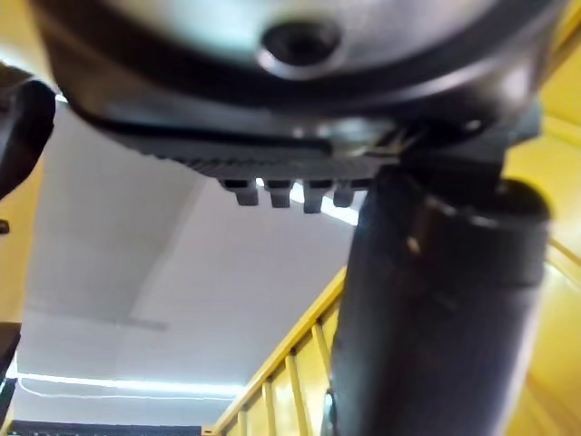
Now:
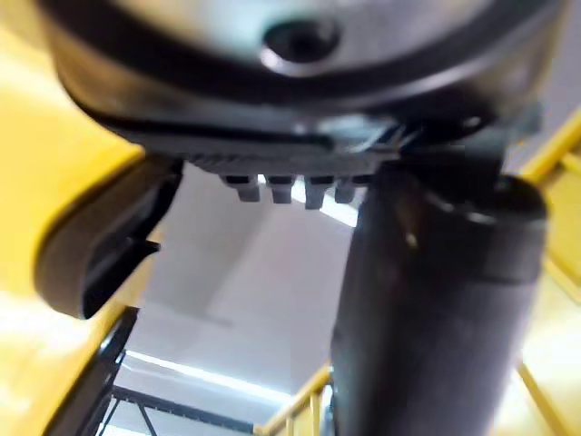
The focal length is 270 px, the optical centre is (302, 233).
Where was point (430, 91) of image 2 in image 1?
on the gripper
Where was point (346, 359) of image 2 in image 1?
on the gripper
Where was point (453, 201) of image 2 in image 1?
on the gripper
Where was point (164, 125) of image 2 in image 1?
on the gripper
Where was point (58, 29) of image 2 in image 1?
on the gripper
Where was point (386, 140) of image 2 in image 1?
on the gripper
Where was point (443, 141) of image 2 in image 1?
on the gripper
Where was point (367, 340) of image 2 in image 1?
on the gripper
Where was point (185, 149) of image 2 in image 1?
on the gripper
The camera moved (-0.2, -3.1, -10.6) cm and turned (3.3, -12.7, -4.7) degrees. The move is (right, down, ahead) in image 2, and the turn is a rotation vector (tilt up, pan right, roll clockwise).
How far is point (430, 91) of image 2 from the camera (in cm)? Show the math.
Same point in image 1: it moves with the camera, so can't triangulate
Depth ≈ 4.2 cm
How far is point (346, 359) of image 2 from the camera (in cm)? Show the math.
Same point in image 1: it moves with the camera, so can't triangulate
Depth ≈ 6.9 cm
